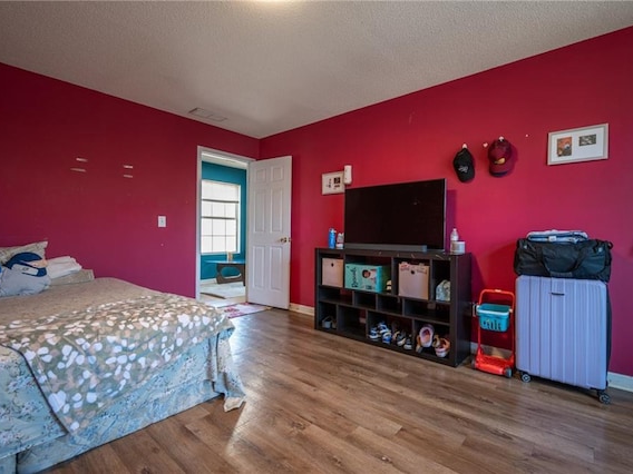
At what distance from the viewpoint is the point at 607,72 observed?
7.08 feet

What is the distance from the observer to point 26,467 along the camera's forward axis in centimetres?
137

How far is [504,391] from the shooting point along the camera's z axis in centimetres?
207

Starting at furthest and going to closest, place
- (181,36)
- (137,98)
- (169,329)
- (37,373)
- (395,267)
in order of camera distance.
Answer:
(137,98)
(395,267)
(181,36)
(169,329)
(37,373)

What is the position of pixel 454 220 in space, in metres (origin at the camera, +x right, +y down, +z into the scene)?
(1.29, -0.15, 2.91)

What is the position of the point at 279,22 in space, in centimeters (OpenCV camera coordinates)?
(-25, -143, 213)

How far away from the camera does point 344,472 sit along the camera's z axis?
54.1 inches

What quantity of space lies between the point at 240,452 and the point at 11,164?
3078mm

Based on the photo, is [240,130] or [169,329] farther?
[240,130]

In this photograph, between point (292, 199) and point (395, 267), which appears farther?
point (292, 199)

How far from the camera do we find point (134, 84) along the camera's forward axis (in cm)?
310

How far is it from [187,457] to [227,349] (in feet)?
1.98

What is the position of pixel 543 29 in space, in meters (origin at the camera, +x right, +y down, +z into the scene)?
(1.57, -1.44, 2.13)

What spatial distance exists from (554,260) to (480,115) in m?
1.40

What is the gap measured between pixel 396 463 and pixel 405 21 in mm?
2564

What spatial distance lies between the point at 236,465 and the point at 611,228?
8.98 ft

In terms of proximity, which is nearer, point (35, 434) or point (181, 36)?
point (35, 434)

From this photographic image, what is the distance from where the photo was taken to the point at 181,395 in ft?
6.16

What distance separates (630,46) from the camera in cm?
208

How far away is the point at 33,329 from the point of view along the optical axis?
145 cm

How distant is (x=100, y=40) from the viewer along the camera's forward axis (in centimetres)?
241

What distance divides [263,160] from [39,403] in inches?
144

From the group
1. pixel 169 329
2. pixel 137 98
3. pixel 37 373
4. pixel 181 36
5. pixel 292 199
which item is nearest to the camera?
pixel 37 373
